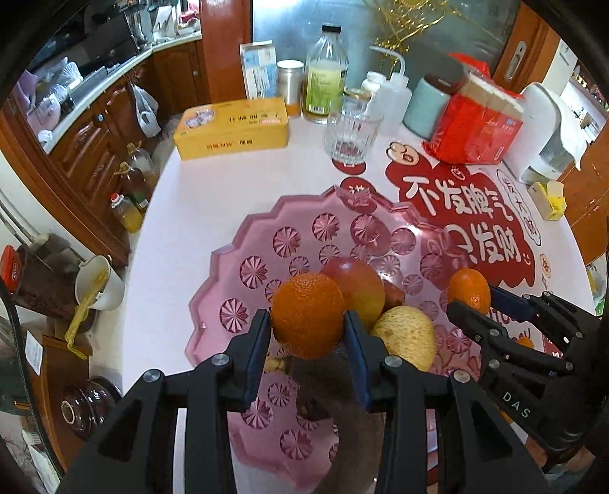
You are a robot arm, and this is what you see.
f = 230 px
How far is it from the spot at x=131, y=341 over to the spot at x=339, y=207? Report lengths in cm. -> About 27.7 centimeters
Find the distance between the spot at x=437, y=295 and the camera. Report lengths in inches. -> About 8.6 inches
